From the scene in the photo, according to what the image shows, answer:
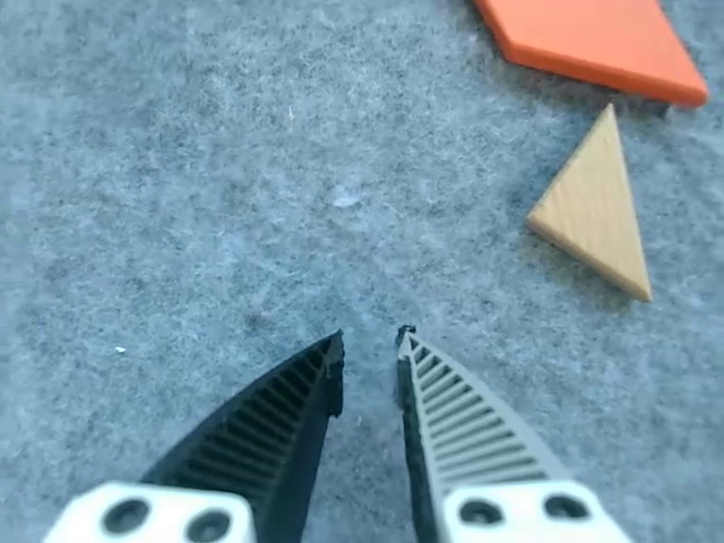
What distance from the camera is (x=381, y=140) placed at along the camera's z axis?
0.464 ft

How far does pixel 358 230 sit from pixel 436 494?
7.8 centimetres

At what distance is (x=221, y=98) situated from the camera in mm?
150

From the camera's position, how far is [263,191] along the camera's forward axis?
14.5 centimetres

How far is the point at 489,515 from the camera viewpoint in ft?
0.25

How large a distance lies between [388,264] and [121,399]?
8.5 centimetres

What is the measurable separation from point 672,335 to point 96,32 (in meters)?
0.18

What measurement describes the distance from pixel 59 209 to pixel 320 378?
0.10 metres

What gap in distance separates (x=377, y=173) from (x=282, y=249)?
3.4 centimetres

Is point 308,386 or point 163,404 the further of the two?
point 163,404

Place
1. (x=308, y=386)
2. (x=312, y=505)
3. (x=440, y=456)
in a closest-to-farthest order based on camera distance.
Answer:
(x=440, y=456) < (x=308, y=386) < (x=312, y=505)

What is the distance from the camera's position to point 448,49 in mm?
141

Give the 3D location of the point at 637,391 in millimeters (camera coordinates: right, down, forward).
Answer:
(68, 29, 126)

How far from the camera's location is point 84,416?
0.15 meters

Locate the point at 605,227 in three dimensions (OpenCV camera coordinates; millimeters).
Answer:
(59, -11, 122)

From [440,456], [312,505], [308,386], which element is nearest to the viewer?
[440,456]

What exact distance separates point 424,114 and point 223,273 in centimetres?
7.1

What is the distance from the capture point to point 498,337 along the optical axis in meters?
0.13

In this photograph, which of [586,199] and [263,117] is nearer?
[586,199]

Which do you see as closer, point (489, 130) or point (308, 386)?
point (308, 386)

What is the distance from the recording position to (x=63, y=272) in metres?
0.15

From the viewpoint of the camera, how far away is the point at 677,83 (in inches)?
4.81

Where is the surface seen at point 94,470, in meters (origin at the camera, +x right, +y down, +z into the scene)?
(-0.075, 0.055, 0.145)
